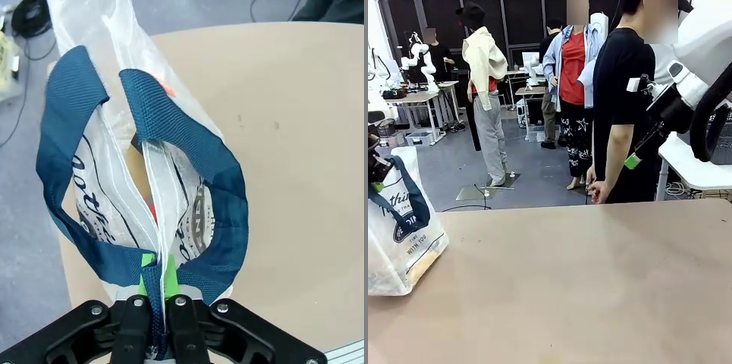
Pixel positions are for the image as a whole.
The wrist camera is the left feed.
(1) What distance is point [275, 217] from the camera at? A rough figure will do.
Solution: 0.41 meters.
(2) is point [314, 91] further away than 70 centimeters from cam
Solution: No.
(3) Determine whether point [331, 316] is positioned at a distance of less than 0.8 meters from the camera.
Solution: Yes.
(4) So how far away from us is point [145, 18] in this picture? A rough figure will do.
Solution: 1.23 meters.
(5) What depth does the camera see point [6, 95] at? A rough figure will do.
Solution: 1.31 meters.
